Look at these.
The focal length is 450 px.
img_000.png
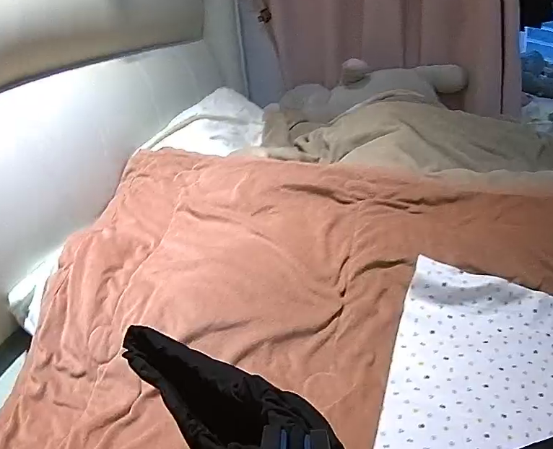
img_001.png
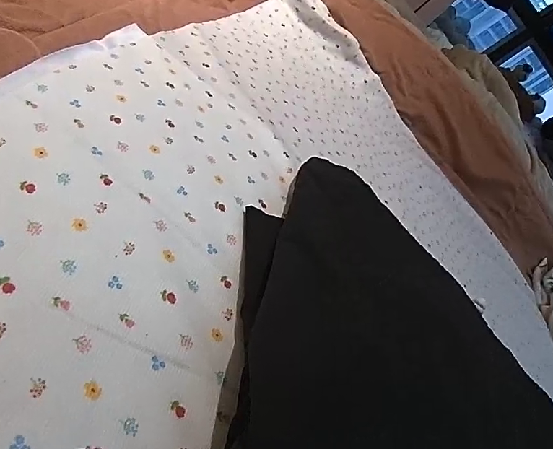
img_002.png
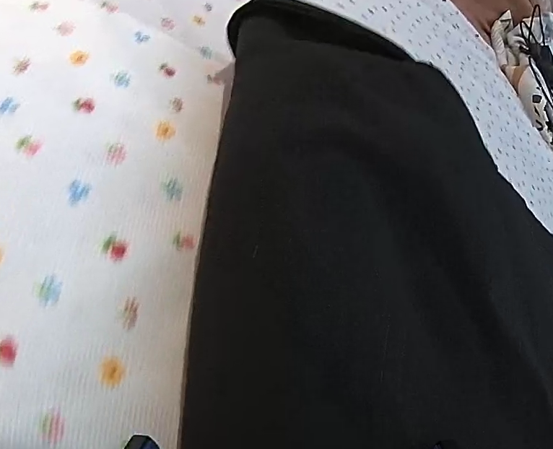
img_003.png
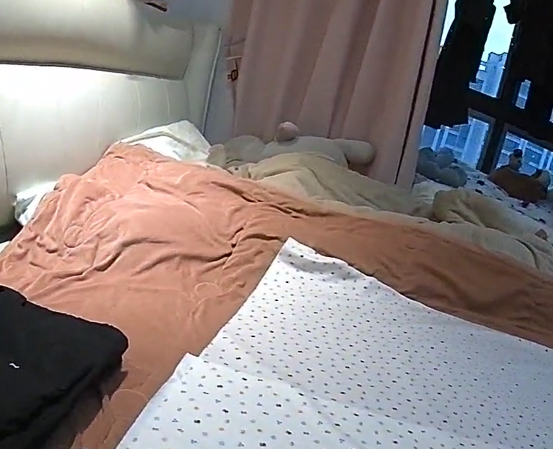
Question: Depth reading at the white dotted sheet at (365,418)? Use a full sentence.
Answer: Measured from the camera, the white dotted sheet at (365,418) is 21.4 in away.

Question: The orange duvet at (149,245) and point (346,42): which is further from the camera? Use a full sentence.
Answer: Comparing how far the orange duvet at (149,245) and point (346,42) are from the camera, the farther is point (346,42).

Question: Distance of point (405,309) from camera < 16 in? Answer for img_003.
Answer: No.

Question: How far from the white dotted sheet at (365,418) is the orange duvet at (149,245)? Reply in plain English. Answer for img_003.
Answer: Straight-line distance, the orange duvet at (149,245) to the white dotted sheet at (365,418): 21.2 in.

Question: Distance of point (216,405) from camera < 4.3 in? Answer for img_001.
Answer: No.

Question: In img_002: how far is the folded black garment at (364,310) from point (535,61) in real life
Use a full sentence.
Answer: The distance of point (535,61) from the folded black garment at (364,310) is about 28.1 in.

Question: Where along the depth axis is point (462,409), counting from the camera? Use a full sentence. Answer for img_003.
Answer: The distance between the lens and point (462,409) is 23.9 in.

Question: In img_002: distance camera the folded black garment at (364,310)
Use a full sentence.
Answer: The camera's distance to the folded black garment at (364,310) comes out to 5.1 in.

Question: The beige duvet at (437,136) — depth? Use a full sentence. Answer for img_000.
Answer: The beige duvet at (437,136) lies at roughly 36.2 in from the camera.

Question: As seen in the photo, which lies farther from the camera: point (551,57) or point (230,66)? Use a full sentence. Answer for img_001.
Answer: Out of point (551,57) and point (230,66), the one further from the camera is point (551,57).

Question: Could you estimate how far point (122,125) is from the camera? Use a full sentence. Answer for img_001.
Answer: The distance between the lens and point (122,125) is 9.5 in.

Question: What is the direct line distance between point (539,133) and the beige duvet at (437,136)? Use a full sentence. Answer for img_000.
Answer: A string stretched from point (539,133) to the beige duvet at (437,136) would measure 15.6 in.

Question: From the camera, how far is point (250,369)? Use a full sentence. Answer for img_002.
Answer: Measured from the camera, point (250,369) is 4.3 in away.

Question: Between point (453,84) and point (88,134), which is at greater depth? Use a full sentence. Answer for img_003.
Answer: Between point (453,84) and point (88,134), the greater distance from the camera belongs to point (453,84).

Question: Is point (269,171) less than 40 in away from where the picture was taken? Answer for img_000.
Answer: Yes.

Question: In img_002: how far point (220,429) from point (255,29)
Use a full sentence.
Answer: As the crow flies, point (220,429) to point (255,29) is 6.8 in.

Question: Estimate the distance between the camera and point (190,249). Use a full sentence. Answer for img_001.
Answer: Point (190,249) is at a depth of 8.7 in.

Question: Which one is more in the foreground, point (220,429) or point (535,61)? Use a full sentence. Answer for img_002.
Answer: Looking at point (220,429) and point (535,61), the camera sits closer to point (220,429).

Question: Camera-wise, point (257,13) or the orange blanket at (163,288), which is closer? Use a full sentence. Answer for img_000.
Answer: Comparing how far point (257,13) and the orange blanket at (163,288) are from the camera, the nearer is the orange blanket at (163,288).

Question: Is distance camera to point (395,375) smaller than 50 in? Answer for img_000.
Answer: Yes.

